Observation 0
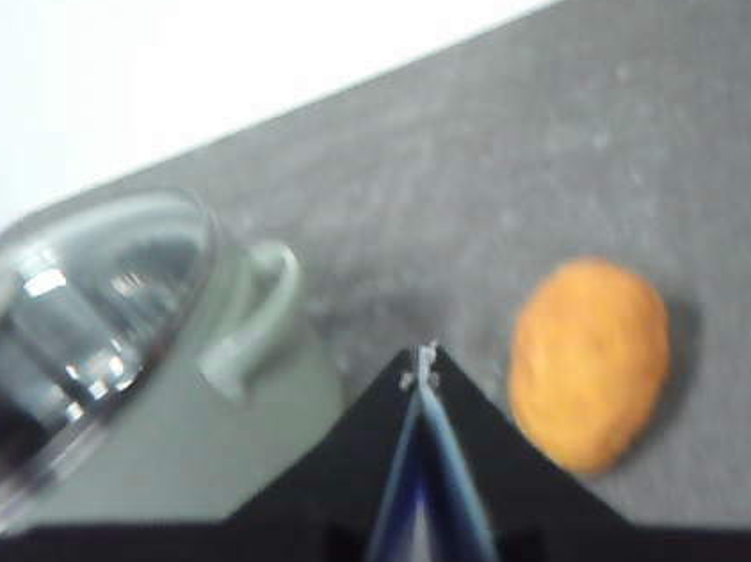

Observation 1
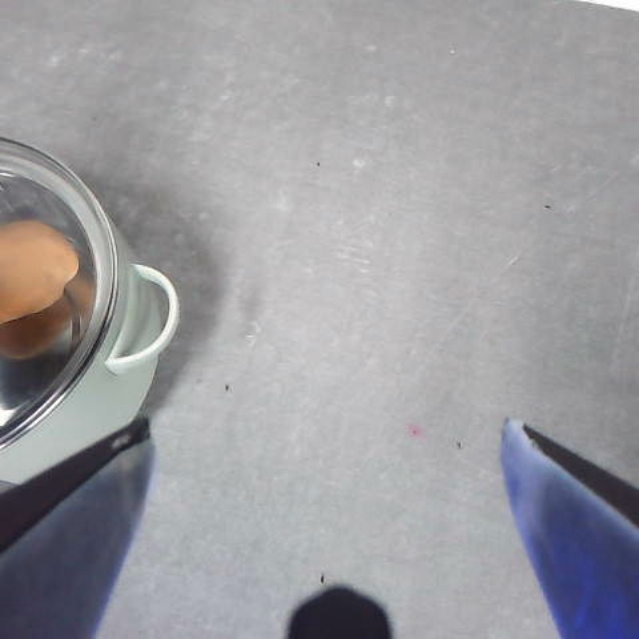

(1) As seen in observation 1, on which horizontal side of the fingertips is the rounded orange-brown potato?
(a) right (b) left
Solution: (b) left
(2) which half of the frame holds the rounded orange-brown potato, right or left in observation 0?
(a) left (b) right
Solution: (b) right
